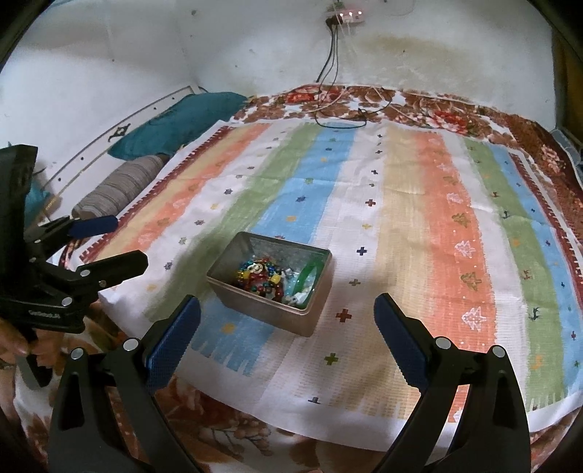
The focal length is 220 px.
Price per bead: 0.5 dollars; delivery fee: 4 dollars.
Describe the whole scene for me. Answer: A bed is covered with a cloth in pastel stripes, patterned with small flower shapes, and an open container of small colourful items sits on it. Dark gripper parts show along the left and bottom edges, and part of a hand is visible at the left. Behind the bed is a pale wall with some cables hanging down, and there are cushions or pillows on the left.
How far is point x=196, y=401 from the tin located at x=262, y=309? Answer in a sentence. Answer: Measured point to point, point x=196, y=401 and the tin located at x=262, y=309 are 5.8 inches apart.
How much depth separates point x=196, y=401 from point x=424, y=228? Answer in a sentence. Answer: How much farther point x=424, y=228 is than point x=196, y=401 from the camera: 5.7 inches.
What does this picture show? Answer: It shows an open container of colourful small items resting on a striped bed cover, with black gripper parts at the edges of the view.
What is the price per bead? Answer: 0.5 dollars
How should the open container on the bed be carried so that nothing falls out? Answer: Keep it upright and level.
Of point x=192, y=182 and the tin located at x=262, y=309, which is a longer way from the camera? Answer in a sentence. Answer: Of point x=192, y=182 and the tin located at x=262, y=309, the camera is farther from point x=192, y=182.
